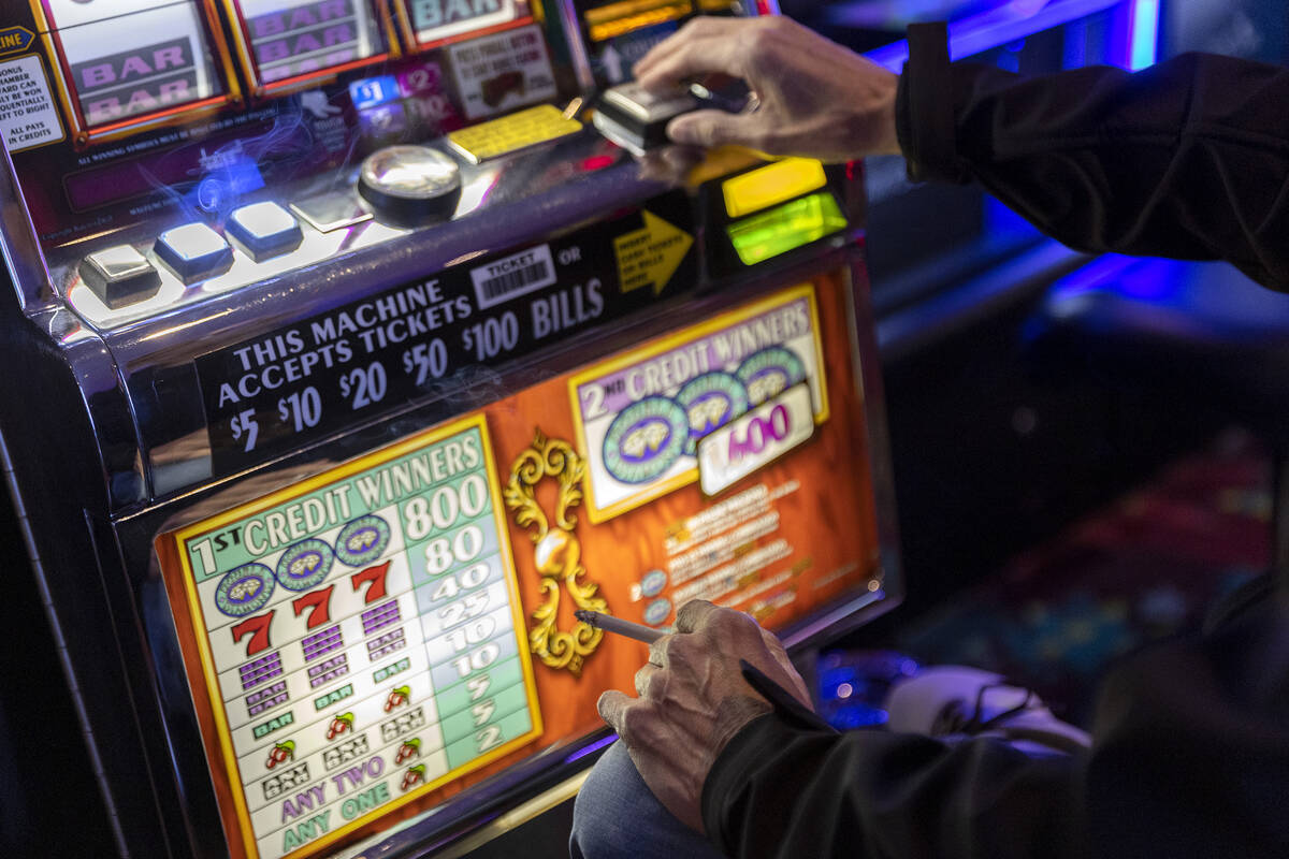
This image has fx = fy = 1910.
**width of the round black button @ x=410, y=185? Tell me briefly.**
Maybe 0.2 feet.

